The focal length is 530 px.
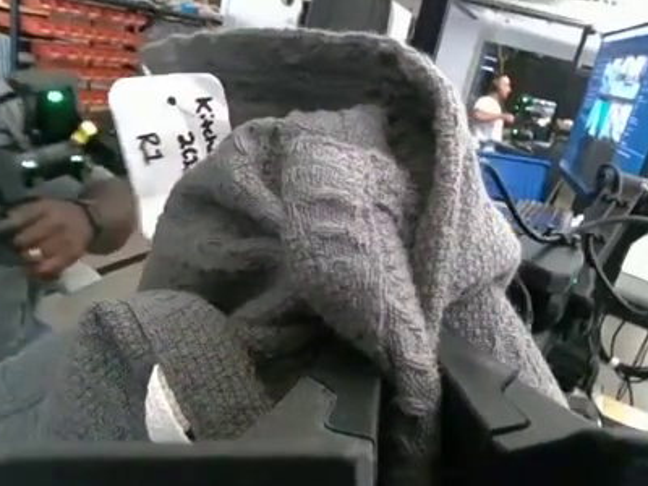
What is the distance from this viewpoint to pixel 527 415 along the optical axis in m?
0.063

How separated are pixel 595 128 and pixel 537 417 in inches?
64.30

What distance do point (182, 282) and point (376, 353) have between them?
1.91 inches

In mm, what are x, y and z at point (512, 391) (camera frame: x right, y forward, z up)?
(25, 69, -20)

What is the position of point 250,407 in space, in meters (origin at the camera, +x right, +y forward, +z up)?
(-0.014, 0.100, -0.031)

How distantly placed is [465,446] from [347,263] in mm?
33

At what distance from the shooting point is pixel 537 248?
18.42 inches

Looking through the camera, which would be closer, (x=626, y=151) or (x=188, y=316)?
(x=188, y=316)

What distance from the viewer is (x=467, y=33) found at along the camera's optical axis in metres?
5.016

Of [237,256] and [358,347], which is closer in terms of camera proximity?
[358,347]

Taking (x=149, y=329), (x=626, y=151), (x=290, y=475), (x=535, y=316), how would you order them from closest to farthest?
(x=290, y=475) → (x=149, y=329) → (x=535, y=316) → (x=626, y=151)

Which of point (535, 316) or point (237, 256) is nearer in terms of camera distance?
point (237, 256)

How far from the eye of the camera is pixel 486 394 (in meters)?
0.071

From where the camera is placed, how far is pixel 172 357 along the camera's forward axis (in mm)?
100

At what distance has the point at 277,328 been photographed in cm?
10.2

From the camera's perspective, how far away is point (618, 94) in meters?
1.337

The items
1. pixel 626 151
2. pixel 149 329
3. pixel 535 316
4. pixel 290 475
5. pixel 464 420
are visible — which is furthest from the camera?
pixel 626 151

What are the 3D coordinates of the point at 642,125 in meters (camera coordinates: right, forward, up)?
(0.673, 1.076, 0.248)

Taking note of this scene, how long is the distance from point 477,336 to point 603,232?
54.2 cm

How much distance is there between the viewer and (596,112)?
4.948 feet

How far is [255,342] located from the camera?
0.102 metres

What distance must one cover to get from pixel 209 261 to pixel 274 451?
7.6 centimetres
